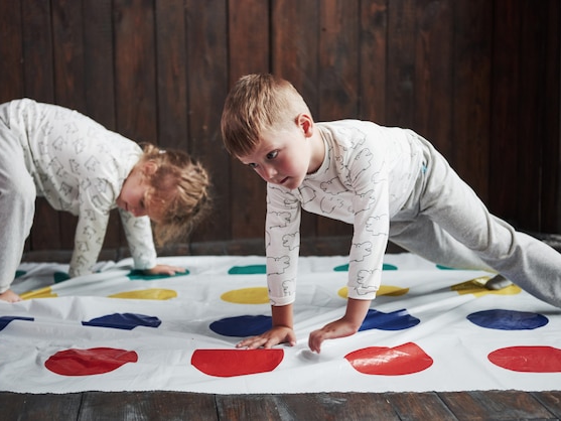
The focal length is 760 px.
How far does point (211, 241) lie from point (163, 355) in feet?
4.11

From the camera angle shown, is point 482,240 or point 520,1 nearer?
point 482,240

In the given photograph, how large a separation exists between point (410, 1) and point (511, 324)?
139cm

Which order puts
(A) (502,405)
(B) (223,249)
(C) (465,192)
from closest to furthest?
1. (A) (502,405)
2. (C) (465,192)
3. (B) (223,249)

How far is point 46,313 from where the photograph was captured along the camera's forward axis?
1.59m

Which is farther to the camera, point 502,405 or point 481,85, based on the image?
point 481,85

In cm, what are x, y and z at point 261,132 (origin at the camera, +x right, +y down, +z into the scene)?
(-3, -13, 122)

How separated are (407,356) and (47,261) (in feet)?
4.46

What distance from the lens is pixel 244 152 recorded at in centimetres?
124

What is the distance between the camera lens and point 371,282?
1.30 m

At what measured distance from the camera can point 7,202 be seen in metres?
1.70

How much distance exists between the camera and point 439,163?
1.53 metres

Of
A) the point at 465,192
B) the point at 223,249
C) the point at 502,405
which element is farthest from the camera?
the point at 223,249

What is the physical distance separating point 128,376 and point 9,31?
1513 millimetres

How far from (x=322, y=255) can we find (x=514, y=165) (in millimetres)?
816

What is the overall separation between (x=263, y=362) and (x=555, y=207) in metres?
1.44

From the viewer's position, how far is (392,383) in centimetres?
118

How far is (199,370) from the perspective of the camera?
124cm

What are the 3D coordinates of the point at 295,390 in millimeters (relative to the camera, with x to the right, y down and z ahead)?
(23, 274, 1155)

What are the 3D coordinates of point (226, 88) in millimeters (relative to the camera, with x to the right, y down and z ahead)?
(-177, -398, 2461)

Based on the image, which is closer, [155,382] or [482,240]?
[155,382]

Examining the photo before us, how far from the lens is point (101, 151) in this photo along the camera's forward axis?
1.82 metres

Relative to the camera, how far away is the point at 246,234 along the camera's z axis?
8.40ft
